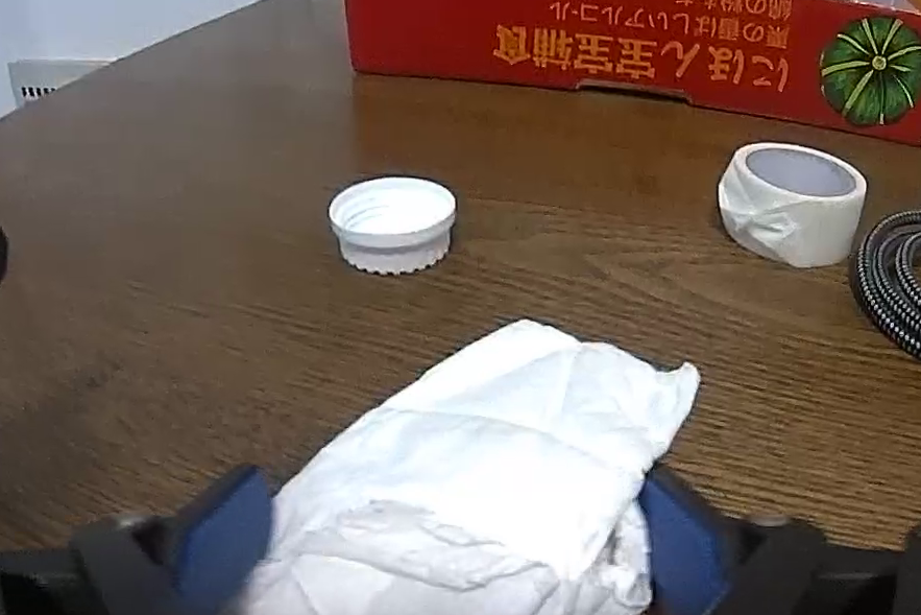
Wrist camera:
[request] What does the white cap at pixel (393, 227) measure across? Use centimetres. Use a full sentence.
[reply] To fit around the white cap at pixel (393, 227), the fingers should spread 4cm.
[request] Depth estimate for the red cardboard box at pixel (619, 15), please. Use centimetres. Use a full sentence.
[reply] From where the picture was taken, the red cardboard box at pixel (619, 15) is about 36cm away.
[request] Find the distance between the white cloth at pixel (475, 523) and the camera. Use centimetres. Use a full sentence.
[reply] The range from the camera to the white cloth at pixel (475, 523) is 12cm.
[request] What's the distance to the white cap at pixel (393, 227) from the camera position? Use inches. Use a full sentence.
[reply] In camera coordinates, the white cap at pixel (393, 227) has a depth of 9in.
